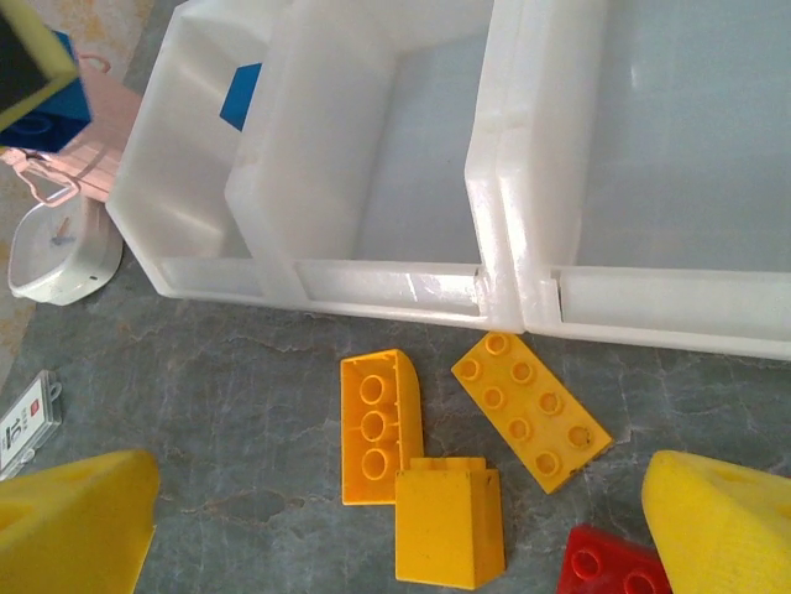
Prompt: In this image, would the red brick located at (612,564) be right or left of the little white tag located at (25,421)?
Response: right

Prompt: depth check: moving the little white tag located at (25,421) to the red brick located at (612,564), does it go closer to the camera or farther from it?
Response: closer

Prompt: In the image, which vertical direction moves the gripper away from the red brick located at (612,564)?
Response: up

